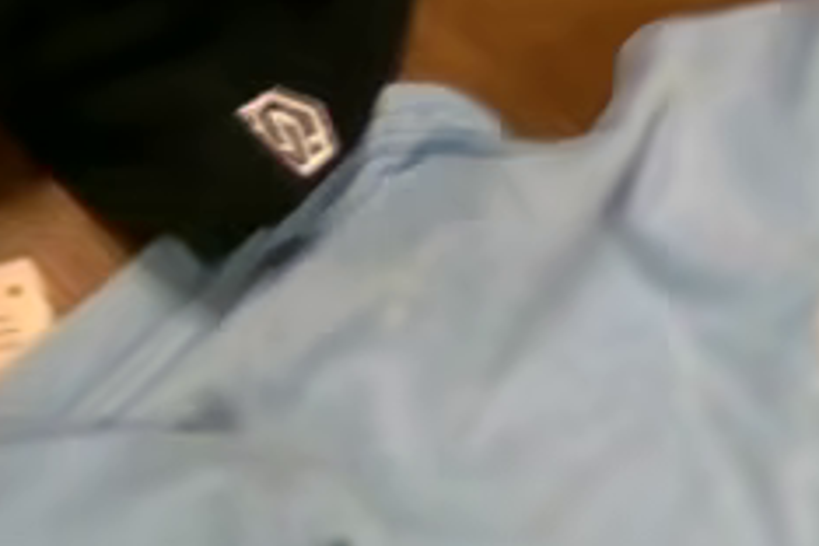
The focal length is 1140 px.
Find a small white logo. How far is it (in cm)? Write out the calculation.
Location: (285, 113)
Edges: (263, 95), (328, 160)
Span in the image = sqrt((328 - 263)**2 + (160 - 95)**2) = 92 px
True span ~ 1.8 cm
Distance = focal length * true span / span in the image = 1140 * 1.8 / 92 = 22.3 cm
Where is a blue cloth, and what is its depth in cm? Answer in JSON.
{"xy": [481, 509], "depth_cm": 21.8}
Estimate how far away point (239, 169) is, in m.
0.210
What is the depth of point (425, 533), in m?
0.212
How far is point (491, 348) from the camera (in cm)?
23.2
